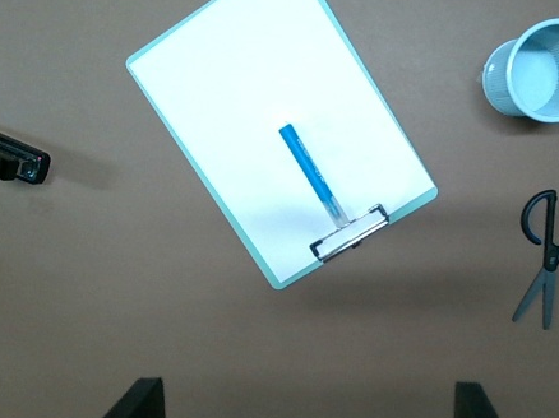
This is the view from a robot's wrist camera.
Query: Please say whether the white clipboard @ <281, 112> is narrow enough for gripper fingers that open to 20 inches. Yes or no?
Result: yes
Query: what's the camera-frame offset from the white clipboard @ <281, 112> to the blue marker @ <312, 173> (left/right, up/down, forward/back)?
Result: right 1.4 inches, then down 2.7 inches, then back 0.3 inches
